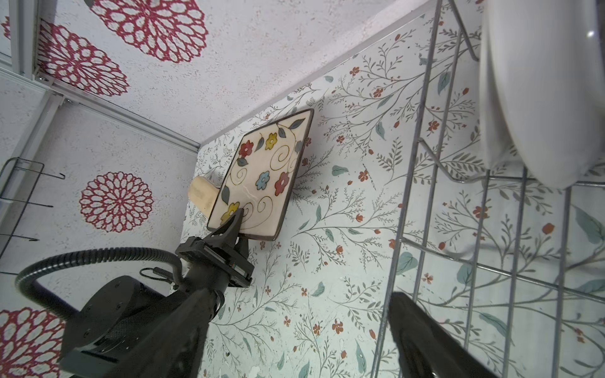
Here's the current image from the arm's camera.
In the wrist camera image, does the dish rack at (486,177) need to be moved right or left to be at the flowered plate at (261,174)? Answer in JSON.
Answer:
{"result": "left"}
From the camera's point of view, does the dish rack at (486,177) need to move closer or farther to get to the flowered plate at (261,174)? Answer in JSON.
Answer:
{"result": "farther"}
